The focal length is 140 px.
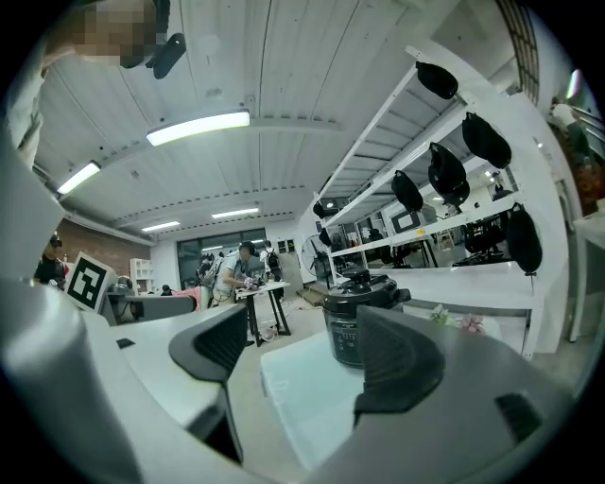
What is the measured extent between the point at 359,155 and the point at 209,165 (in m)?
2.440

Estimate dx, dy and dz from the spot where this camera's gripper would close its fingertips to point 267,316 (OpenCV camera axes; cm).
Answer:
(-64.9, 152.7, 255.1)

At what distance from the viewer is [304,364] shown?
1.288 feet

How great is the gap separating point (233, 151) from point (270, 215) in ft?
10.306

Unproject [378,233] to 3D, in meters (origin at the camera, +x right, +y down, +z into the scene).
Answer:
(1.783, -0.125, 3.018)

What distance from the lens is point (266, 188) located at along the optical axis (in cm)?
339.0

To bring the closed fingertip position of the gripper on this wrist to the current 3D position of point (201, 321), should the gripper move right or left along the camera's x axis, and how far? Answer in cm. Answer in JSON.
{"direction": "left", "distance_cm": 4.1}

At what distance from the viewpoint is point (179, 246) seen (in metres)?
4.286

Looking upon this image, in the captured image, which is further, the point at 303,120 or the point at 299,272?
the point at 299,272

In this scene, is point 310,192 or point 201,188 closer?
point 201,188

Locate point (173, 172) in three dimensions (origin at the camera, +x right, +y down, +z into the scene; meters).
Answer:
(-2.305, -1.201, 1.949)

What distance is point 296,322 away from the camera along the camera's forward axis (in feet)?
7.417

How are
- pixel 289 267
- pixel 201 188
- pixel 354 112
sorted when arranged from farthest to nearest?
1. pixel 289 267
2. pixel 201 188
3. pixel 354 112

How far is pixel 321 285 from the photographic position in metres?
3.997

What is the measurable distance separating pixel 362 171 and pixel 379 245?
967 millimetres

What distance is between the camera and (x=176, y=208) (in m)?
2.943

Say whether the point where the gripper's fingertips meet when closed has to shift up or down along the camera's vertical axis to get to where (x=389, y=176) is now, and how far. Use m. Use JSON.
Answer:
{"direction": "up", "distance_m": 0.476}

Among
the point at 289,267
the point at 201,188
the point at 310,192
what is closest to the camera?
the point at 201,188

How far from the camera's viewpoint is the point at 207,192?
2895 millimetres

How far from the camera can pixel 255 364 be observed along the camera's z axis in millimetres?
1269

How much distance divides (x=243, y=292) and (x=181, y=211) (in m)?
2.962

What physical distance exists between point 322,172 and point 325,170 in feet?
0.291

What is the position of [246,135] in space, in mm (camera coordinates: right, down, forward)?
(-803, -1531, 1783)

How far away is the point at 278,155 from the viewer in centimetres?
237.5

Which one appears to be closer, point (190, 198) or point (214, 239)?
point (190, 198)

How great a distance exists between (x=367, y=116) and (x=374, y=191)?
1.546 meters

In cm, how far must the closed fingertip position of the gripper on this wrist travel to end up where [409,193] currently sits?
89.9
